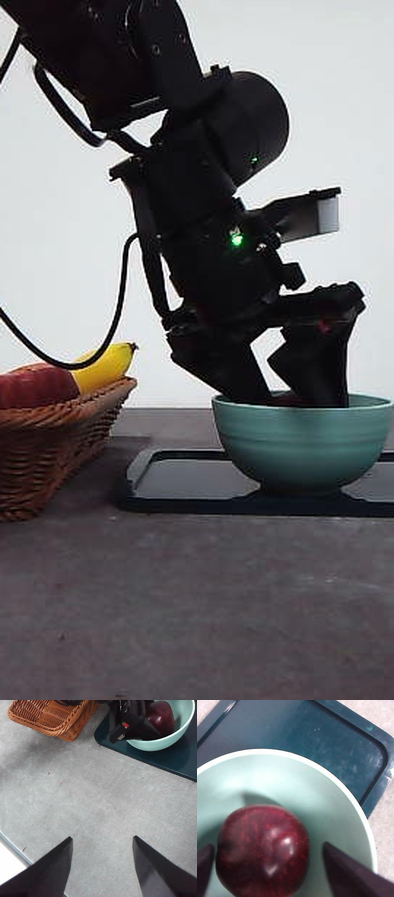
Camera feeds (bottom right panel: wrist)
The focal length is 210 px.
Give me the side offset to the plum at 263,871, measured from the fingertips. Use millimeters.

4 mm to the left

Does reaching the dark tray at 302,726 mean moving the hand left or right?

Right

need to line up on the pale green bowl at 257,781, how much each way
Use millimeters.

10 mm to the left, 30 mm up

Which direction along the image's vertical axis must the gripper shift to point at the dark tray at 302,726?

Up

